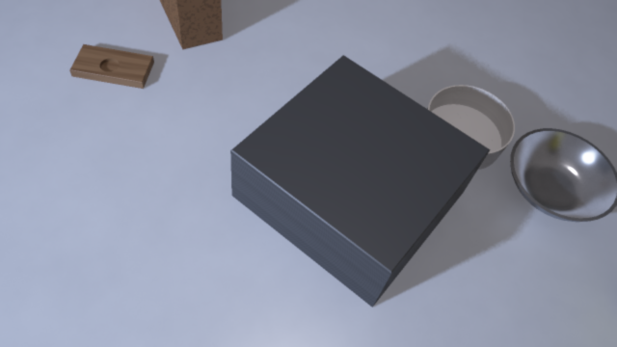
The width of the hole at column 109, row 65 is 1.7 centimetres.
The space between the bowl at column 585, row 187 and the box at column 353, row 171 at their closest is 3.5 centimetres.
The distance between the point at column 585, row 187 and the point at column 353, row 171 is 22.6 centimetres.
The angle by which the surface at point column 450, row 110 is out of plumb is 90°.
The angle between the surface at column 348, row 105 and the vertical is 90°.
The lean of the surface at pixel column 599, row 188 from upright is 40°.
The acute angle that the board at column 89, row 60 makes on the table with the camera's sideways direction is 8°.
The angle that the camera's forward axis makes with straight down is 34°.
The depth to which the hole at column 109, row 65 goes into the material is 0.4 centimetres.
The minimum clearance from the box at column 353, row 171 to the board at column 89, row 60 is 13.6 centimetres.
